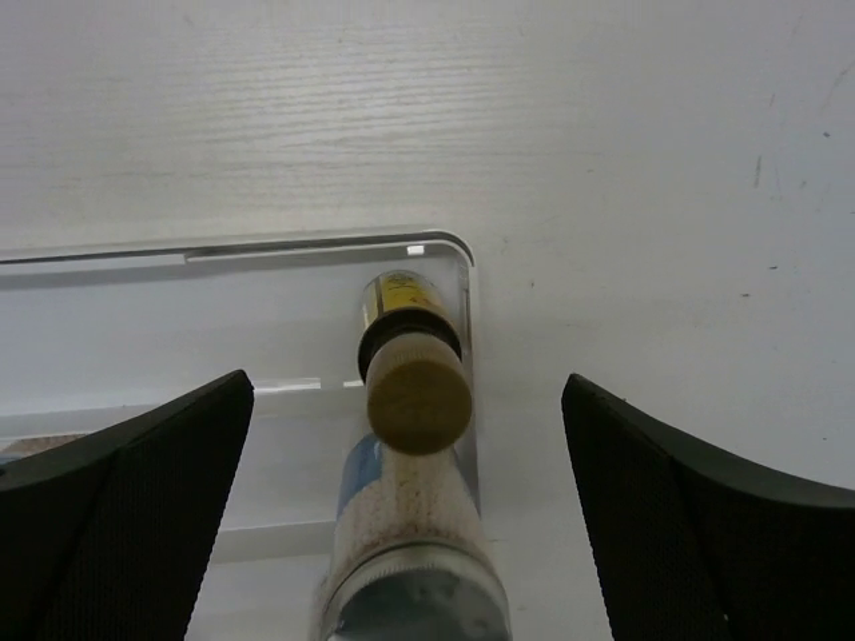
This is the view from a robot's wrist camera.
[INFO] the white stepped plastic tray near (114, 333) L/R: left
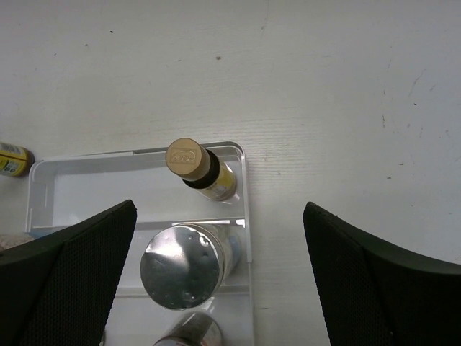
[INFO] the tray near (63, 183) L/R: left
